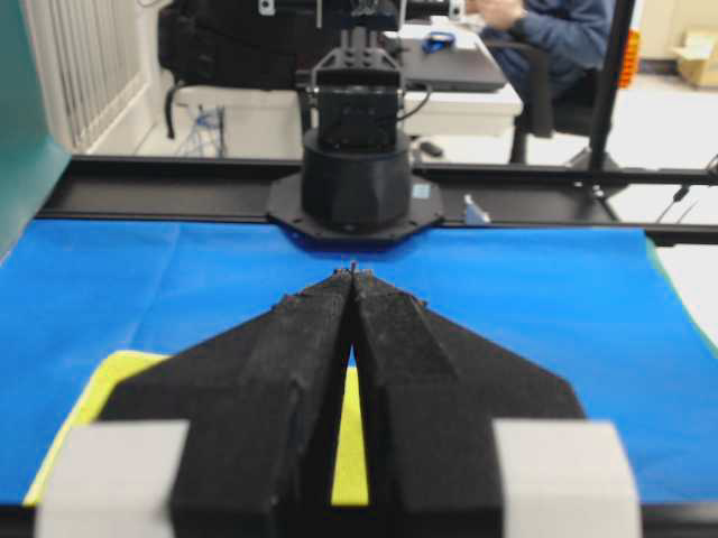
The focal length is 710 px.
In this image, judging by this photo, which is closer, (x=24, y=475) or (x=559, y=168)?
(x=24, y=475)

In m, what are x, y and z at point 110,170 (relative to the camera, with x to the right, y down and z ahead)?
(-0.325, -0.129, 0.985)

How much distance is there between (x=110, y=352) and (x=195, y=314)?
9.0cm

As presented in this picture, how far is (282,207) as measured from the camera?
86.1 cm

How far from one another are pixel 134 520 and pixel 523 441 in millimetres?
37

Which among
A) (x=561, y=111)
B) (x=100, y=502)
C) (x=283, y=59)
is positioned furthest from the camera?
(x=561, y=111)

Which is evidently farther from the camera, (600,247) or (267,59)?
(267,59)

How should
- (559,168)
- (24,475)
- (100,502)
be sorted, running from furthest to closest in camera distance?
(559,168) → (24,475) → (100,502)

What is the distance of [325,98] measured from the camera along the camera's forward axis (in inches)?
29.23

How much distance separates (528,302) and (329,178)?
25.3 centimetres

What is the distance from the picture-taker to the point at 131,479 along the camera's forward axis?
66 mm

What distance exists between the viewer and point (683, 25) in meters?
4.05

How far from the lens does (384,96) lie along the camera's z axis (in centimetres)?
73.9

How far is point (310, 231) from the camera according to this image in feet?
2.65

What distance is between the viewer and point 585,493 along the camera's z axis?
64mm

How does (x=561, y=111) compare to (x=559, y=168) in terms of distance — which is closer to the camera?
(x=559, y=168)

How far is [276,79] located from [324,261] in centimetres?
92.5

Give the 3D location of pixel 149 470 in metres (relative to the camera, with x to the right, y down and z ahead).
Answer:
(-0.018, 0.019, 0.067)

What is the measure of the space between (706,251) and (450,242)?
0.29 meters

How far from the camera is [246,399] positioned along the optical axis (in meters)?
0.07

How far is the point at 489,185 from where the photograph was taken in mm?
968

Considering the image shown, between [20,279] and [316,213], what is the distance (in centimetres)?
32.5

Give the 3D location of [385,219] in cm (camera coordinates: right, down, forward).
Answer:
(4.5, -5.2, 81.9)
